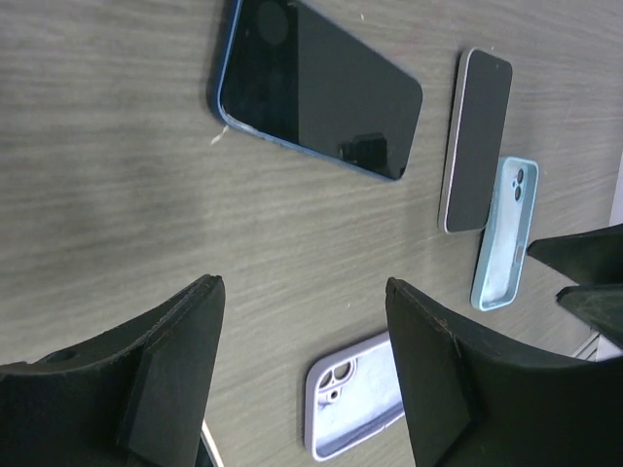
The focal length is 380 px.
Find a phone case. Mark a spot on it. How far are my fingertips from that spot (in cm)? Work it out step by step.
Where the fingertips would meet: pixel (303, 282), depth ≈ 14.9 cm
Phone case: pixel (504, 240), depth ≈ 39.1 cm
Forward = object depth − fingertip depth = 39.1 − 14.9 = 24.2 cm
Right of the fingertips ≈ 20.1 cm
Down from the fingertips ≈ -1.3 cm
Distance = √(forward² + right² + down²) = √(24.2² + 20.1² + (-1.3)²) = 31.5 cm
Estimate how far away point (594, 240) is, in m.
0.300
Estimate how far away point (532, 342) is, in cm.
51.0
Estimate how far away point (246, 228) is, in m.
0.207
